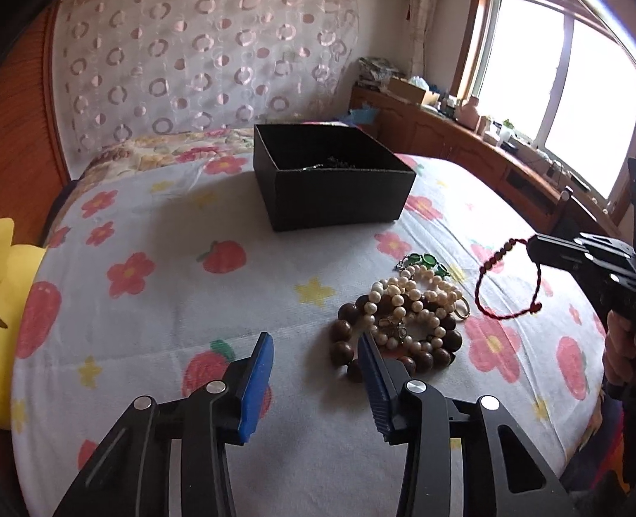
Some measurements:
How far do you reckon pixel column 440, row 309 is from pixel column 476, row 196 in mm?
303

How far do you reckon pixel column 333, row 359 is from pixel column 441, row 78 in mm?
2294

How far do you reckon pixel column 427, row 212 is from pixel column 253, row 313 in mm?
230

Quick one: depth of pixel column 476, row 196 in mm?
356

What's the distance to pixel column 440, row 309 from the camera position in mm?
156

